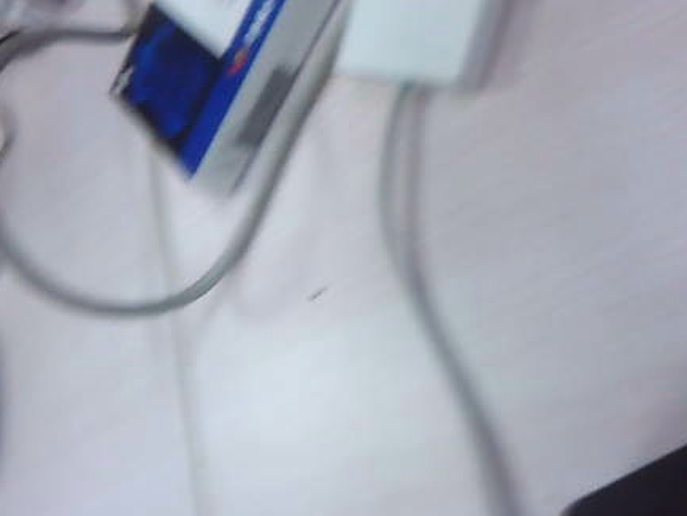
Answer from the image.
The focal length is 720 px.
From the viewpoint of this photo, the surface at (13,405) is 0.44 m away.
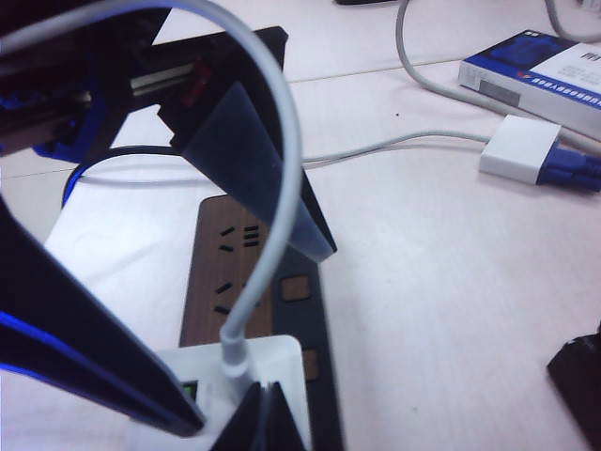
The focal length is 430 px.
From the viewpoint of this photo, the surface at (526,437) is 0.18 m away.
